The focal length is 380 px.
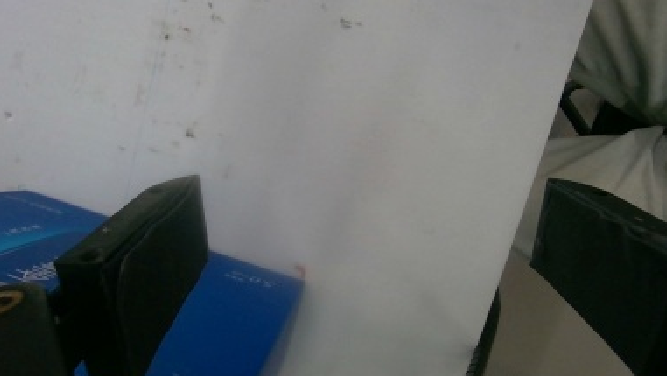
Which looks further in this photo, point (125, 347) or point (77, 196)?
point (77, 196)

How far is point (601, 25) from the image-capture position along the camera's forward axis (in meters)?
0.387

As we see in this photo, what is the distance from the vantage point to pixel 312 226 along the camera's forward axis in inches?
11.54

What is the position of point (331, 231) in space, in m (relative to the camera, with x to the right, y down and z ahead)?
(-0.001, 0.033, 0.292)

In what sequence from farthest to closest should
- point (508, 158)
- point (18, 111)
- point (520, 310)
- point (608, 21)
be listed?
1. point (520, 310)
2. point (608, 21)
3. point (18, 111)
4. point (508, 158)

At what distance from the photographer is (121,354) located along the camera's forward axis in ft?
0.214

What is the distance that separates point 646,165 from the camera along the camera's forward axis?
0.393 metres

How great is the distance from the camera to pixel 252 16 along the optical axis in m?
0.281

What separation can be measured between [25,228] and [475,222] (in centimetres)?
30.4

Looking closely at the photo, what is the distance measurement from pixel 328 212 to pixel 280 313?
0.084 m

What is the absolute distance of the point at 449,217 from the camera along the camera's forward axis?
0.283m

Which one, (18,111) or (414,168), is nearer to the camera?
(414,168)

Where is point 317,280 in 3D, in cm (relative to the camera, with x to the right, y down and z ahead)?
(-1.2, 7.2, 29.7)

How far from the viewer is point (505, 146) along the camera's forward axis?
10.82 inches

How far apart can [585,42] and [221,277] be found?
0.437 m

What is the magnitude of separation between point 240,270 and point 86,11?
0.772ft

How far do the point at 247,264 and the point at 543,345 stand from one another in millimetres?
949

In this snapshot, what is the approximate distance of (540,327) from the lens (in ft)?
3.122

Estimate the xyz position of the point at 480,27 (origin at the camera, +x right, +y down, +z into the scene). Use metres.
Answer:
(0.105, -0.115, 0.268)

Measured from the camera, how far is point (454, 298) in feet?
0.948

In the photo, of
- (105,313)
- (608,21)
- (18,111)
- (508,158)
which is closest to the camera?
(105,313)

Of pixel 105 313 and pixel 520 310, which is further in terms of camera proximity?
pixel 520 310

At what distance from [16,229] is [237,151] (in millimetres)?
146
